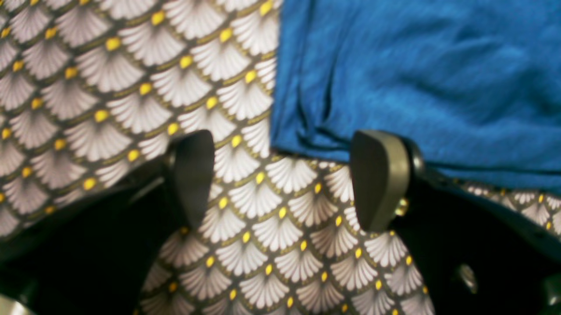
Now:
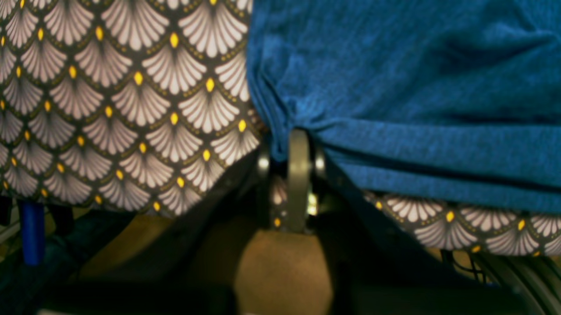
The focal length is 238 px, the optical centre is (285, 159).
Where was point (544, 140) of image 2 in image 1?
out of view
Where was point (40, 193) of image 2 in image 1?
out of view
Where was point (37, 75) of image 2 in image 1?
out of view
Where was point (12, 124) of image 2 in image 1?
out of view
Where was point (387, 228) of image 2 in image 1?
on the gripper
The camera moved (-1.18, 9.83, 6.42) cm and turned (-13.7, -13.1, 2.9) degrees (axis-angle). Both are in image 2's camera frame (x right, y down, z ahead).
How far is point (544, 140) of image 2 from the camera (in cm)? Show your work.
Match in image 1: out of view, so can't triangulate
Depth by eye ≈ 11.1 cm
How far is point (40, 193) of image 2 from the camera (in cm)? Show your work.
Match in image 1: out of view, so can't triangulate
Depth by eye ≈ 16.0 cm
